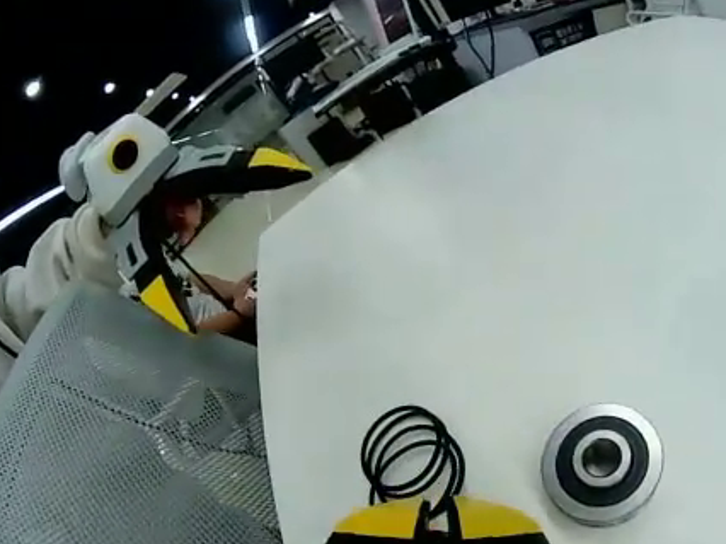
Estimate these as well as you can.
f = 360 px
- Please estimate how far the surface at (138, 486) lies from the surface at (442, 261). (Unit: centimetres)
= 24.1
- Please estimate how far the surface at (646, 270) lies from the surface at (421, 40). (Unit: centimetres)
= 63.3
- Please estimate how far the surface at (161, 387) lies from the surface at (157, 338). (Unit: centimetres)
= 4.8
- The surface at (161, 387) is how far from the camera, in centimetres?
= 22.4
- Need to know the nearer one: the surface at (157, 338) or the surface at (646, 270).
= surface at (646, 270)
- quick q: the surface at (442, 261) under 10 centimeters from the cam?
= no
